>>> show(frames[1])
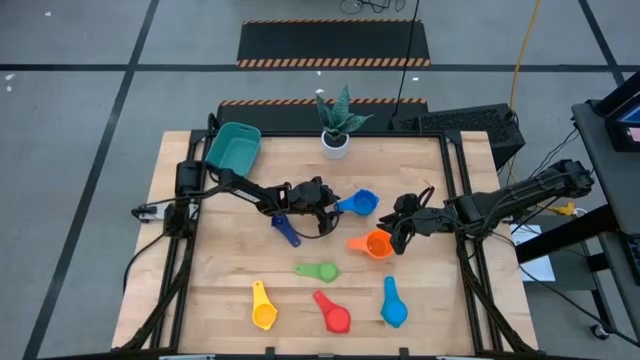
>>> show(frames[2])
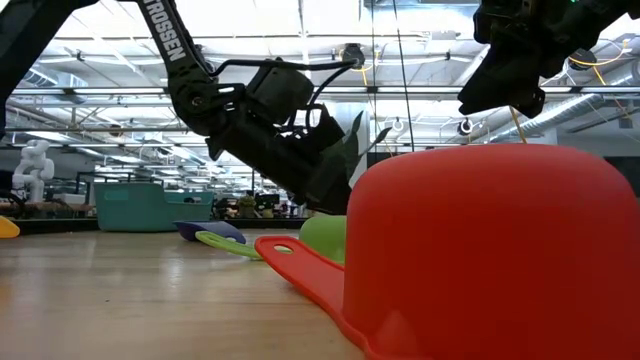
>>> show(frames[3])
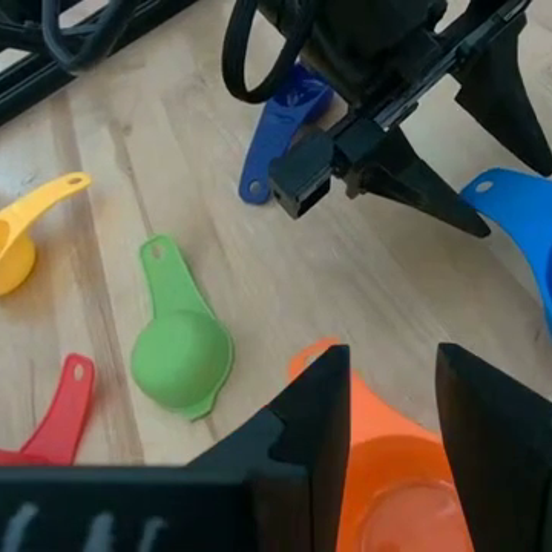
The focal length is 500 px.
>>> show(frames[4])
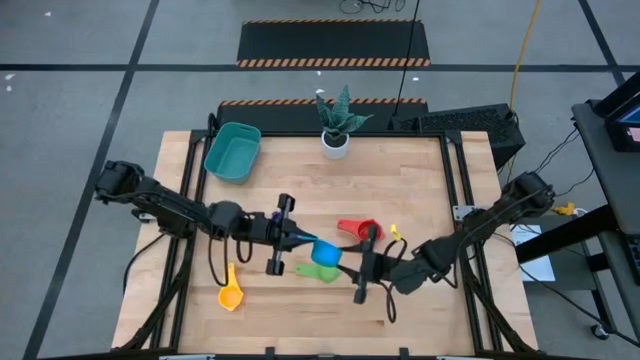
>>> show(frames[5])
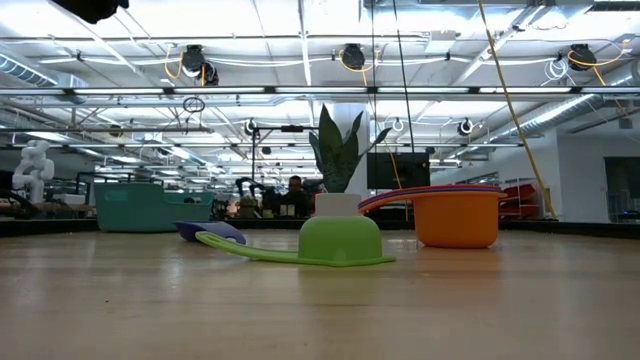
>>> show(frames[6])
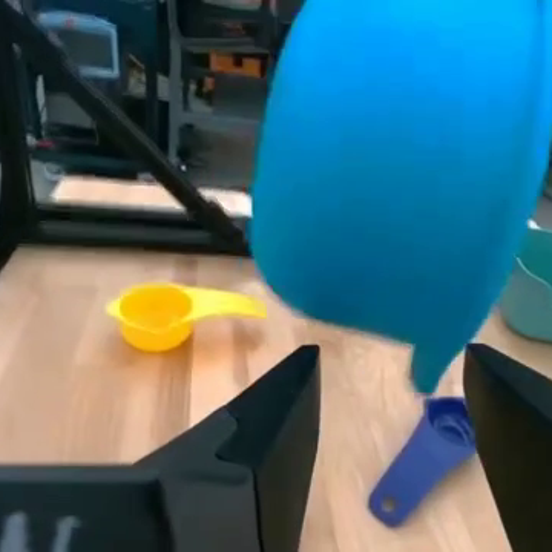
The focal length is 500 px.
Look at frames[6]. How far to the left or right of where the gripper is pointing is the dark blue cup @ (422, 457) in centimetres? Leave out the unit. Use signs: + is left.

-4.6

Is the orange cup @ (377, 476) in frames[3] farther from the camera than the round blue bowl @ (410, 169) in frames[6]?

yes

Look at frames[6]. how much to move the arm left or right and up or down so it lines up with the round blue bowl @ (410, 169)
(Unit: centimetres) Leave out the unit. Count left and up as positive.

[-0.1, 4.3]

